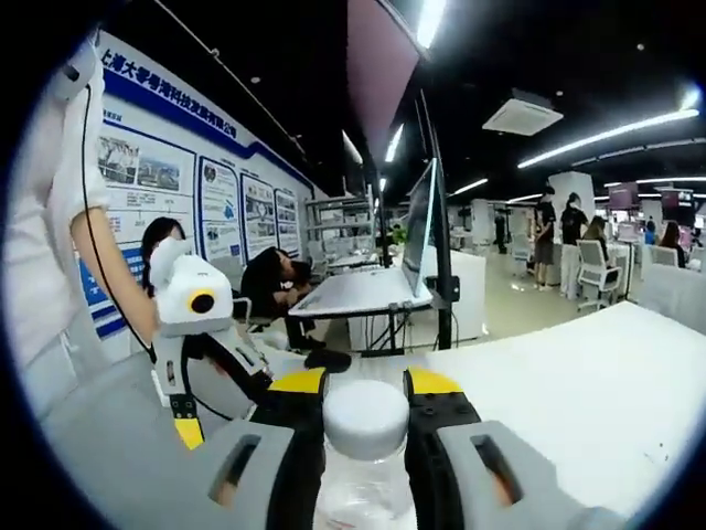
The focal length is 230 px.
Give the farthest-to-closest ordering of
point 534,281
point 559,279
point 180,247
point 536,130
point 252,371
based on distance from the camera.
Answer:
point 534,281, point 559,279, point 536,130, point 252,371, point 180,247

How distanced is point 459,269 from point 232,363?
71.36 inches

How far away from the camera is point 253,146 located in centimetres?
256.8

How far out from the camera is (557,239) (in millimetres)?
2764

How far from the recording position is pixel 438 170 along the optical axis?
479mm

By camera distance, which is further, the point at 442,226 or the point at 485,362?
the point at 442,226

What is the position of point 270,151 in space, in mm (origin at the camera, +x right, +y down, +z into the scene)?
(-1482, -1858, 3171)

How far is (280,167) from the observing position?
11.712 ft

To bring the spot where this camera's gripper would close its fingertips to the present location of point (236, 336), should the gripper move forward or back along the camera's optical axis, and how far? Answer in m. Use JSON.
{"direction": "forward", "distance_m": 0.081}

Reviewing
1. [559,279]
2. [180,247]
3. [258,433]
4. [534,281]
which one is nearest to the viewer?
[258,433]

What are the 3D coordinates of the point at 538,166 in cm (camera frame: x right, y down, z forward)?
(383.3, -223.5, 365.6)

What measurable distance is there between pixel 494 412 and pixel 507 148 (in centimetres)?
481.2

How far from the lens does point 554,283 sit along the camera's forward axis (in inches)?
112.84

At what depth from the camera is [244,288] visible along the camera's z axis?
1.626m

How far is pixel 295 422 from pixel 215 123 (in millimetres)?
2670

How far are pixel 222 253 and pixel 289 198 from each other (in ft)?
7.531

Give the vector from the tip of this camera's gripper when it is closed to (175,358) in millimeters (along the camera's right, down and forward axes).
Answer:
(-178, 25, 17)

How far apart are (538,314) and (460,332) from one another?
4.224ft

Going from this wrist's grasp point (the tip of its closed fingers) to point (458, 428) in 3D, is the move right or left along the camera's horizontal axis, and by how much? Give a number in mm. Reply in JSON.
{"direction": "right", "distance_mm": 18}

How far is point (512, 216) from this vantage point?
4.194m

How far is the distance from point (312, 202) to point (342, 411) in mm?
4893

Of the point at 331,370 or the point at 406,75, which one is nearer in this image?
the point at 406,75

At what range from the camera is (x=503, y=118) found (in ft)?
7.251

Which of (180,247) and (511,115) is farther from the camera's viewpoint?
(511,115)

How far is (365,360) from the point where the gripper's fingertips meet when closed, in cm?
37.8

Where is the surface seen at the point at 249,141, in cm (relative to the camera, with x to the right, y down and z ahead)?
(-150.1, -166.6, 247.4)

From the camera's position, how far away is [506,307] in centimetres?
254.4
